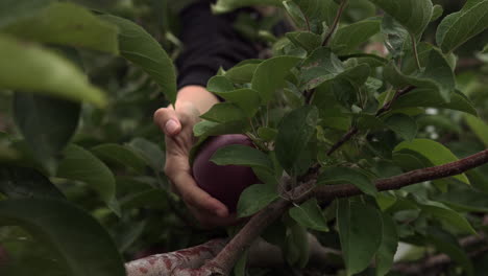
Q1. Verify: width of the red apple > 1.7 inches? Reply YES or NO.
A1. YES

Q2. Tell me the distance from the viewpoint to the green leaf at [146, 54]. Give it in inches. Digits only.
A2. 25.3

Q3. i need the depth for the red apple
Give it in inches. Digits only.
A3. 30.4

